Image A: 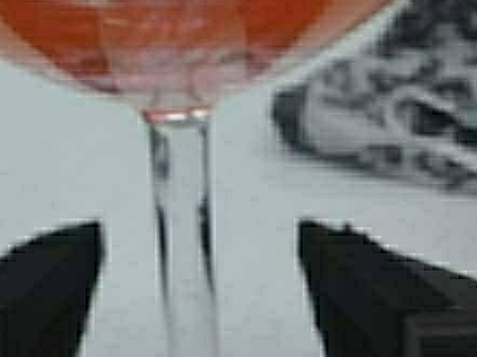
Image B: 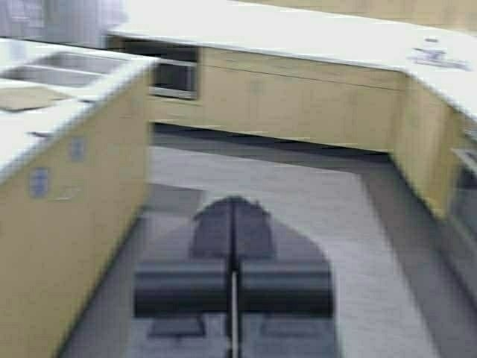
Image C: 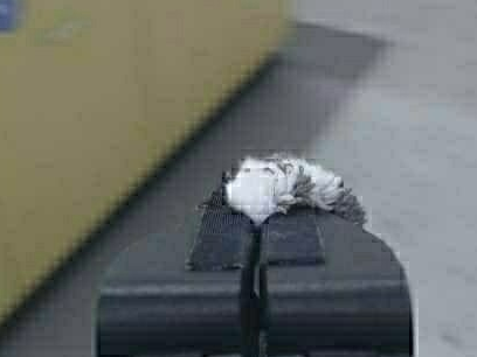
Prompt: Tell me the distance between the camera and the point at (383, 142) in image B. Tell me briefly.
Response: Around 359.8 centimetres.

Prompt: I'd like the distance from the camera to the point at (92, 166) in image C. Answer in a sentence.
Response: It's about 180.1 centimetres away.

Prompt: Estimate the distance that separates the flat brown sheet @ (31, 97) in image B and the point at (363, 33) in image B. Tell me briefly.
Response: Around 272.4 centimetres.

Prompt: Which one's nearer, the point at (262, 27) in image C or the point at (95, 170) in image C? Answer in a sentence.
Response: The point at (95, 170) in image C is in front.

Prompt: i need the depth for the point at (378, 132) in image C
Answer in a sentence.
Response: That's 221.3 centimetres.

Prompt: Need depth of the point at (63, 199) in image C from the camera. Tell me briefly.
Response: Roughly 172.9 centimetres from the viewpoint.

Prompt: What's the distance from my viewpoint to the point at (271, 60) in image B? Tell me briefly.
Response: Approximately 352.9 centimetres.

